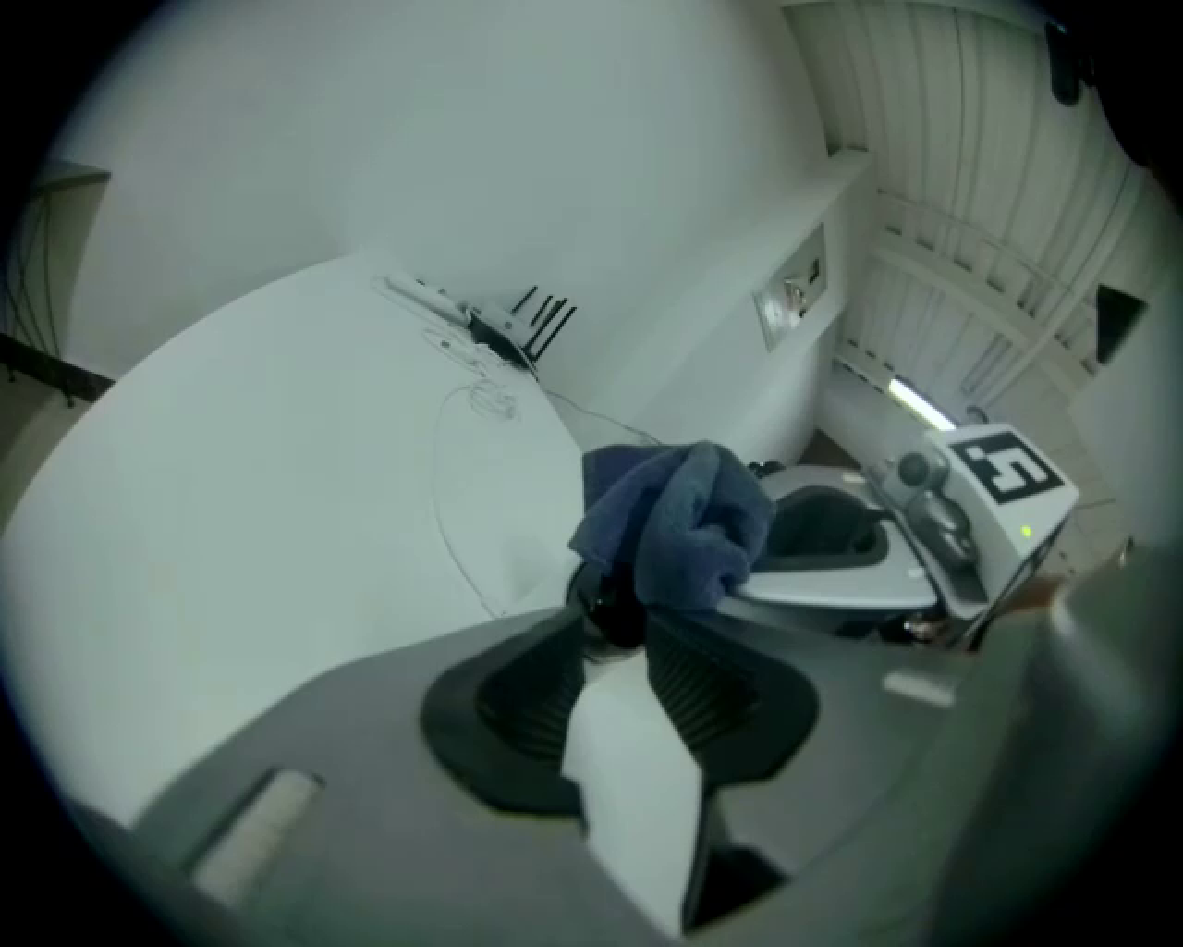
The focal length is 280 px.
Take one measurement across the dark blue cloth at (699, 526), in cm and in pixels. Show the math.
True span ≈ 6.2 cm
Edge pixels: (586, 509), (765, 537)
Span in pixels = √((765 − 586)² + (537 − 509)²) = 181 px
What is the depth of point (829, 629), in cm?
7.9
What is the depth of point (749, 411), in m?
1.64
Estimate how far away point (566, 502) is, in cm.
37.5
